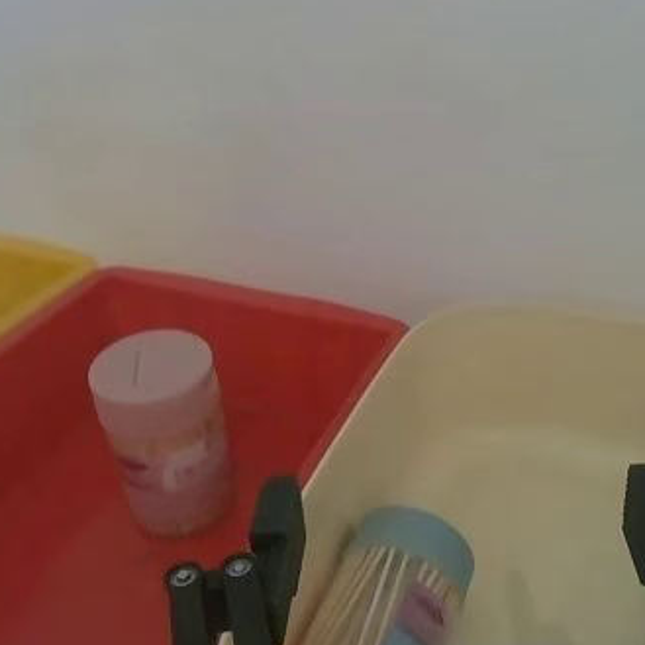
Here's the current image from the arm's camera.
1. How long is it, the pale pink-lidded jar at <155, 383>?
8.9cm
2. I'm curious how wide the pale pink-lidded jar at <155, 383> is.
4.3cm
